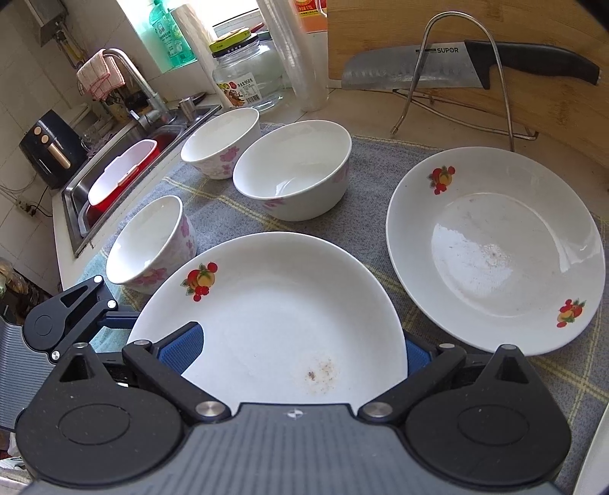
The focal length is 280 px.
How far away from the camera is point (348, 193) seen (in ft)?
0.856

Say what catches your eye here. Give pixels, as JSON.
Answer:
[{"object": "sink", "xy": [114, 179]}]

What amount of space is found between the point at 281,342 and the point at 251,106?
0.408 metres

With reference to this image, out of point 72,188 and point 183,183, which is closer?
point 183,183

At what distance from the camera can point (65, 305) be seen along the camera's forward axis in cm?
16.7

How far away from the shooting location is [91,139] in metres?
0.828

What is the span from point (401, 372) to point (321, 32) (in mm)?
448

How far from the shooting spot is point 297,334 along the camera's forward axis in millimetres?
153

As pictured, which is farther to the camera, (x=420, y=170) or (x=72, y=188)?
(x=72, y=188)

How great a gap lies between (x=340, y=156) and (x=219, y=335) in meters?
0.180

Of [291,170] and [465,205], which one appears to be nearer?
[465,205]

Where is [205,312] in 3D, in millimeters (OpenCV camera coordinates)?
(-58, 34, 177)

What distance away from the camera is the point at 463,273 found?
0.176m

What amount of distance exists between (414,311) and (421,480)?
157mm

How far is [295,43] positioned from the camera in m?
0.297

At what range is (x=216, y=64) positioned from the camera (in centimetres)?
41.9

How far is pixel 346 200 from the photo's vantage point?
0.256 metres

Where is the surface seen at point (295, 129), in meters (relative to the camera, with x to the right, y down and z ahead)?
(0.001, -0.131, 0.263)
